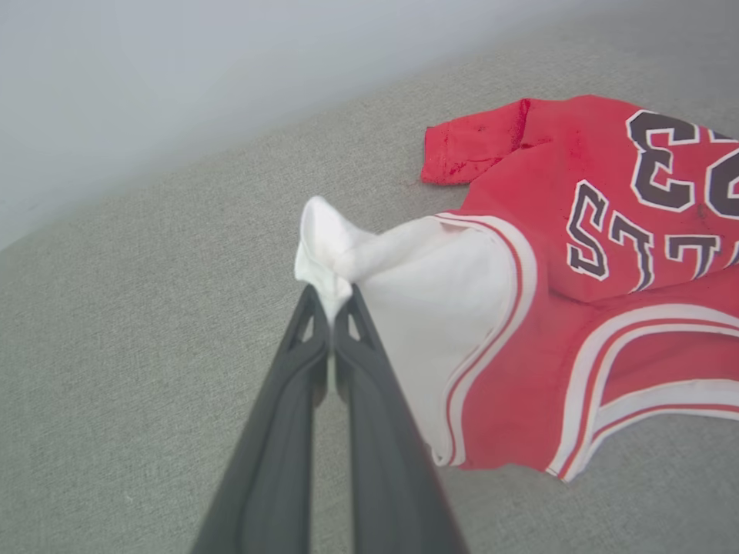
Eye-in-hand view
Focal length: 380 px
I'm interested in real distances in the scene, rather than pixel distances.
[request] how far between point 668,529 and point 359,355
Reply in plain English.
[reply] Between point 668,529 and point 359,355, the distance is 235 mm.
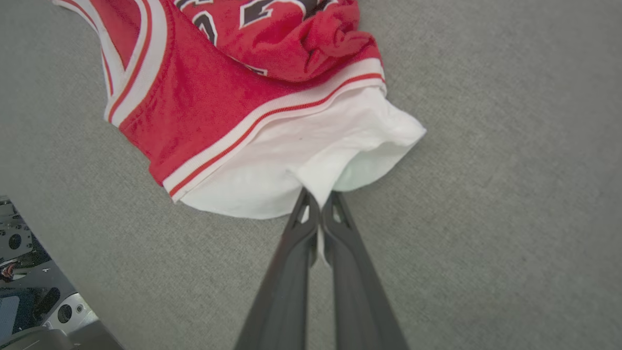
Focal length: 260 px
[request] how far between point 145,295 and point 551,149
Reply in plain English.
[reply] Between point 145,295 and point 551,149, the distance is 298 mm.
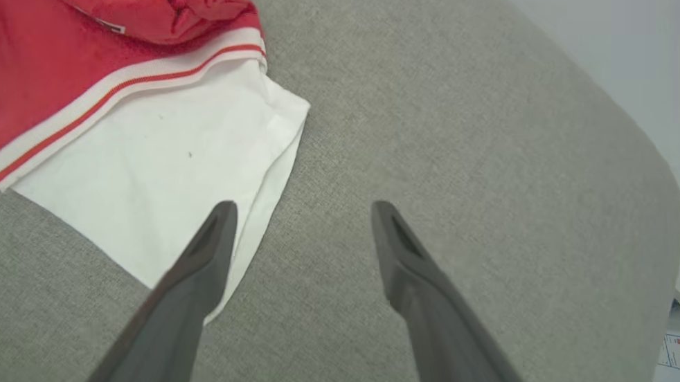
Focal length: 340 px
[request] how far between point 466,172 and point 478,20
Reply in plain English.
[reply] Between point 466,172 and point 478,20, the distance is 145 mm.
